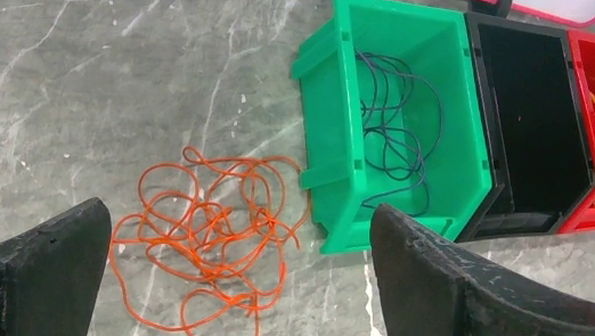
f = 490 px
> Next: point (522, 133) or point (450, 80), which is closer to the camera? Reply in plain English.
The nearer one is point (450, 80).
> Of point (97, 276) and point (470, 319), which lies nearer to the camera? Reply in plain English.
That would be point (470, 319).
> What distance is point (98, 29) from the camera at (cm)? Reply in plain English.
Close to 34.0 centimeters.
> From this vantage point, how far off is point (57, 326) (cm)? Reply in plain English.
10.8 centimeters.
> Determine the distance from point (568, 50) to point (470, 319). I need it in cm. Reply in plain English.
Close to 43.8 centimeters.
> Find the distance between point (568, 50) and the camera. I need it in cm. Reply in plain English.
Looks like 44.6 centimeters.
> What is the Euclidean distance between point (57, 326) and point (450, 80) (cm)? Reply in plain English.
Looks like 35.1 centimeters.
> I'd like to know the distance between point (98, 29) and point (97, 276). I need it in cm. Reply in plain English.
Around 25.8 centimeters, point to point.
